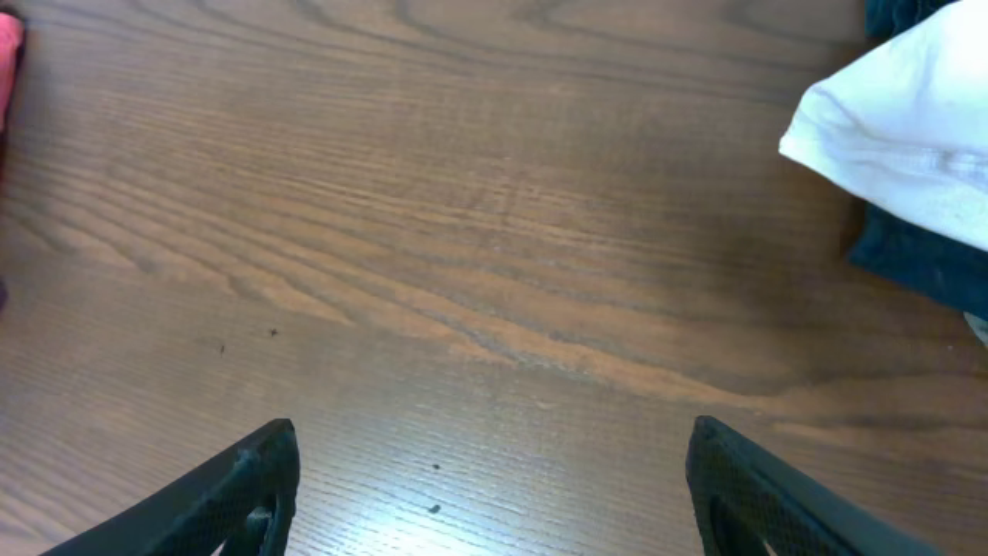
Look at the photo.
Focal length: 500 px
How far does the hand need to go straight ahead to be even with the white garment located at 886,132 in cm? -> I'd say 17 centimeters.
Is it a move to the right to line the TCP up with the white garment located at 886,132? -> yes
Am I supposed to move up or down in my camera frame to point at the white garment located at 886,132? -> I'd say up.
